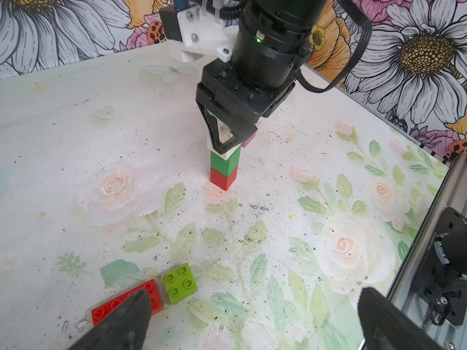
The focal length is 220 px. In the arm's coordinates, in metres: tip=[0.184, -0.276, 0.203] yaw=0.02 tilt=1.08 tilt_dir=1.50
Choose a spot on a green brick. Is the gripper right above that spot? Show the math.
Green brick: pixel (179, 281)
Going straight down, the gripper lands at: (230, 324)
Gap right in the image ≈ -0.062 m
Gap up in the image ≈ 0.039 m
Image right, in the arm's axes = (cos(yaw), sin(yaw)) = (cos(0.02), sin(0.02)) = (1.000, 0.020)
Image up, in the arm's axes = (-sin(yaw), cos(yaw)) = (-0.020, 1.000)
Move = gap right · image right + gap up · image up = -0.062 · (1.000, 0.020) + 0.039 · (-0.020, 1.000) = (-0.063, 0.038) m
New position = tip + move = (0.184, -0.276) + (-0.063, 0.038) = (0.121, -0.238) m
Length of the move = √((-0.063)² + 0.038²) = 0.074 m
Lined up (within 0.02 m)? 0.074 ≥ 0.02, so no
